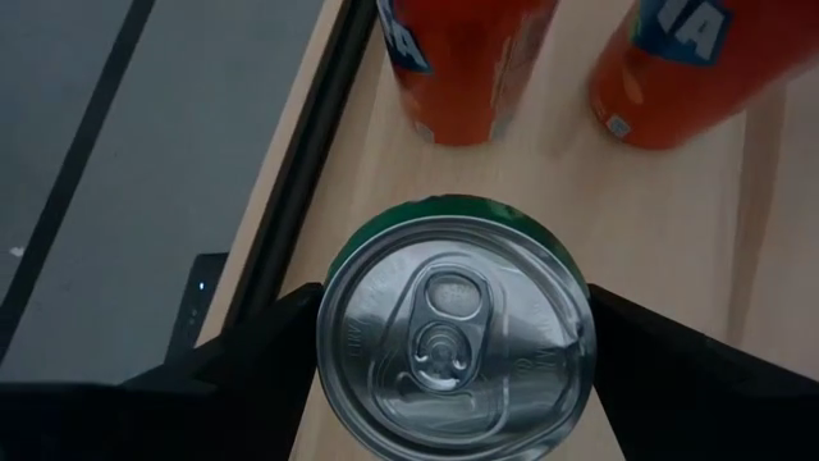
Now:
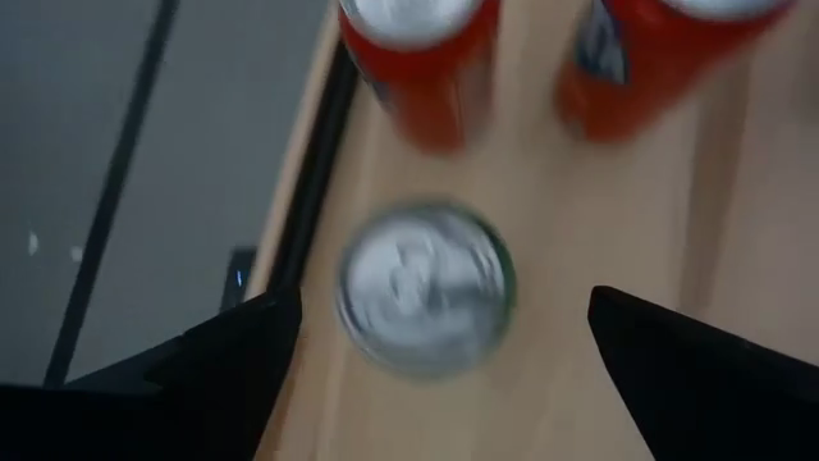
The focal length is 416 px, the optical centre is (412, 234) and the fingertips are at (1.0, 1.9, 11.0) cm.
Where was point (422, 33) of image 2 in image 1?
out of view
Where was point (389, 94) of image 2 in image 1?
[426, 50]
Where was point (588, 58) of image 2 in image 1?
[661, 30]
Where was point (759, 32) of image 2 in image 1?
out of view
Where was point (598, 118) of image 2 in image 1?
[650, 114]
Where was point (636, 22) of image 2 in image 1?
out of view
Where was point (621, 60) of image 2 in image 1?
[717, 25]
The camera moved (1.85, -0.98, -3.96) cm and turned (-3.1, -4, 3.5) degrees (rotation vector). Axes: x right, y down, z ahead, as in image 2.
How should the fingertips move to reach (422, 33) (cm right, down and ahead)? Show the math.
In image 1: out of view, so can't triangulate
Depth by eye ≈ 13.9 cm
Right of the camera = (x - centre x) × depth / focal length = (422 - 412) × 13.9 / 416 = 0.3 cm
Down from the camera = (y - centre y) × depth / focal length = (33 - 234) × 13.9 / 416 = -6.7 cm
From the fingertips = (right, down, depth) - fingertips = (0.3, -6.7, 13.9) - (1.0, 1.9, 11.0) = (-0.7, -8.6, 2.9) cm
Would closing now pinch that exact spot? no
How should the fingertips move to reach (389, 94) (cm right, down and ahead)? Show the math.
In image 1: (426, 50)
Lens distortion: small
Corrected for the turn = (426, 50) rotated by (3.1, 4, -3.5) degrees = (444, 20)
Parallax in y = 20 - 94 = -74 px
Pixels from centre = 20 - 234 = -214 px
Depth = (focal length × move down - pixels from centre × move ahead) / parallax = (416 × (-0.98) - (-214) × (-3.96)) / (-74) = (-407.68 - 847.44) / (-74) = -1255.12 / (-74) = 17.0 cm
Right of the camera = (x - centre x) × depth / focal length = (389 - 412) × 17.0 / 416 = -0.9 cm
Down from the camera = (y - centre y) × depth / focal length = (94 - 234) × 17.0 / 416 = -5.7 cm
From the fingertips = (right, down, depth) - fingertips = (-0.9, -5.7, 17.0) - (1.0, 1.9, 11.0) = (-1.9, -7.6, 6.0) cm
Would closing now pinch that exact spot? no
